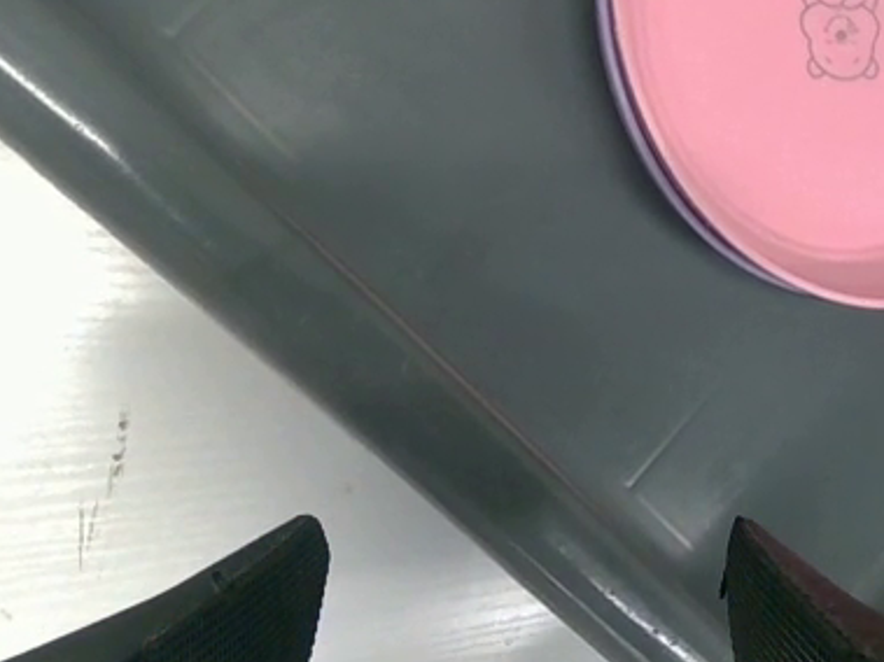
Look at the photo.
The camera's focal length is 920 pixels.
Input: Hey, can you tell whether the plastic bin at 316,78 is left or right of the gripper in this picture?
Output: Left.
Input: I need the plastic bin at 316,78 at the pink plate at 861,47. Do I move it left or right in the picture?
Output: Right.
